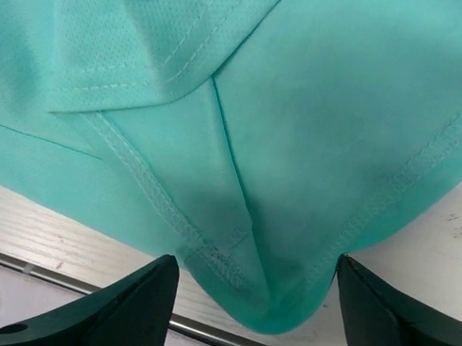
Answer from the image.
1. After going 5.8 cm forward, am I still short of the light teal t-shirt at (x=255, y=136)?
No
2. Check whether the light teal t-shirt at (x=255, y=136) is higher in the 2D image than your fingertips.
Yes
